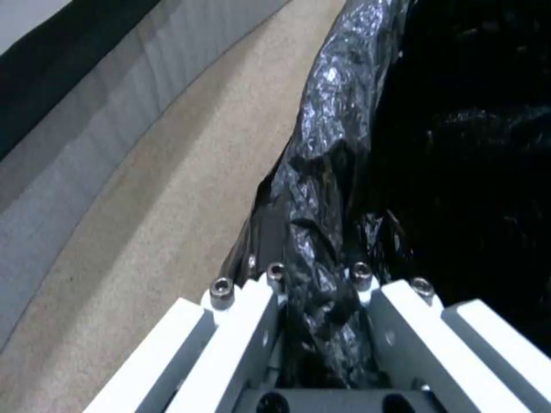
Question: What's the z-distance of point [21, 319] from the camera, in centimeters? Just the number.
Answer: 41.8

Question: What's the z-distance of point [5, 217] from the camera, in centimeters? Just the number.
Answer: 36.1

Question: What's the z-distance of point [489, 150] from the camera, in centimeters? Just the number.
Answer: 20.3

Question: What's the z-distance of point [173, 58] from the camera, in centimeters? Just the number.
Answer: 56.0

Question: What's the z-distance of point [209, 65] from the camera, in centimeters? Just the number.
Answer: 66.1

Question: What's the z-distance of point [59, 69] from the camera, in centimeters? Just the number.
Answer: 33.2

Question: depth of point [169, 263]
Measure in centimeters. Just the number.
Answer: 46.2

